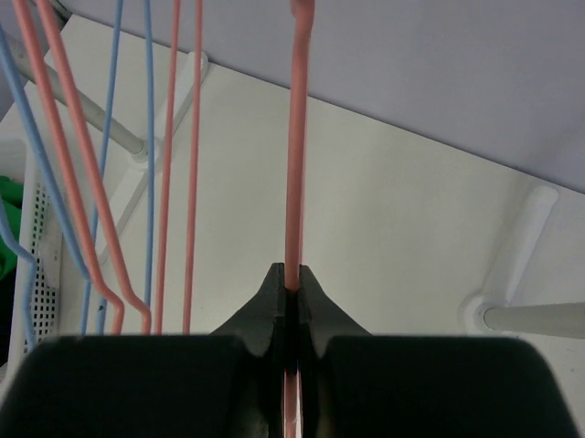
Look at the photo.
the spot at x=116, y=139 depth estimate ... 47cm
the spot at x=58, y=226 / the spot at x=548, y=108 distance ... 65cm
farther from lens, the spot at x=419, y=251 or the spot at x=174, y=149 ... the spot at x=174, y=149
the spot at x=174, y=149–the spot at x=419, y=251 distance ... 40cm
point-to-point distance the spot at x=375, y=239–the spot at x=116, y=139 ... 37cm
the spot at x=58, y=226 observed depth ... 53cm
